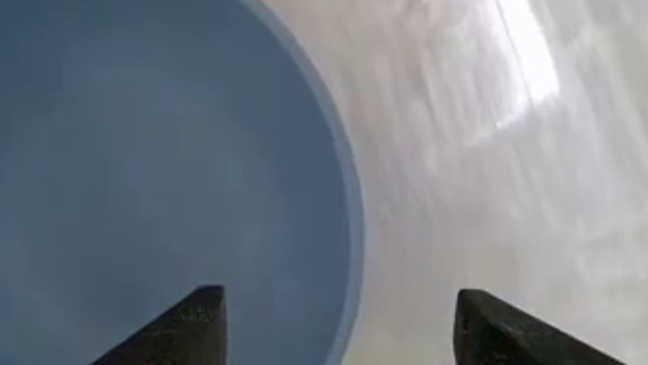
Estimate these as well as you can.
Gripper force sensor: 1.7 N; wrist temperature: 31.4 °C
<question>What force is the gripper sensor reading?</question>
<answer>The gripper force sensor reads 1.7 N.</answer>
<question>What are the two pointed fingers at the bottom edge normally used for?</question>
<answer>Gripping and picking up objects</answer>
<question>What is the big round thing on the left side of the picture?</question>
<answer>A blue plate or shallow bowl</answer>
<question>Which one is farther, camera-wise: the point at (x=275, y=58) or the blue bowl at (x=29, y=181)?</question>
<answer>The blue bowl at (x=29, y=181)</answer>
<question>From the camera's point of view, how much farther is the point at (x=13, y=253) than the point at (x=243, y=54)? A rough figure will do.</question>
<answer>3 cm</answer>
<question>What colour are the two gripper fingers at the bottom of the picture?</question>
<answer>The gripper fingers are black.</answer>
